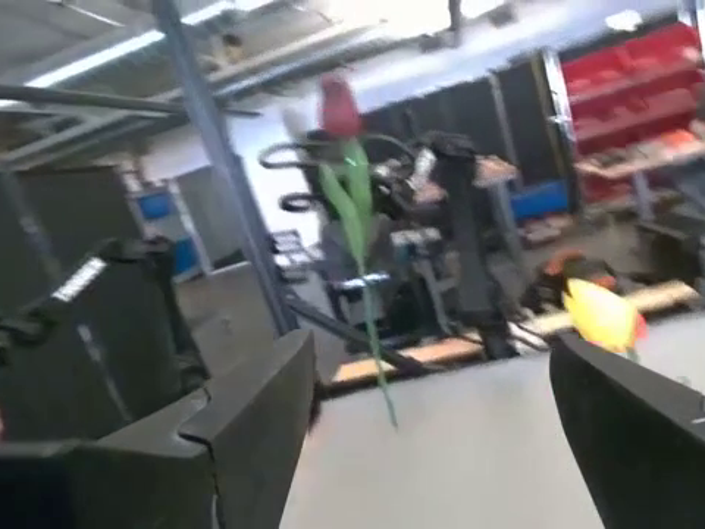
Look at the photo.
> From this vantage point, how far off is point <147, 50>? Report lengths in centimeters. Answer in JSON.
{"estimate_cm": 416.2}
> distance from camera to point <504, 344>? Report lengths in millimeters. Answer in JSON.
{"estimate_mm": 821}
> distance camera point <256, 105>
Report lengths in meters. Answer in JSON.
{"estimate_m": 5.037}
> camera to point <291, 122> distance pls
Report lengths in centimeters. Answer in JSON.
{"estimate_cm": 502.0}
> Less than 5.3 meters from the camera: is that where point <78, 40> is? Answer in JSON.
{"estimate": true}
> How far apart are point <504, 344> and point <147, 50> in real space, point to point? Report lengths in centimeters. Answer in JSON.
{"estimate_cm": 435.3}
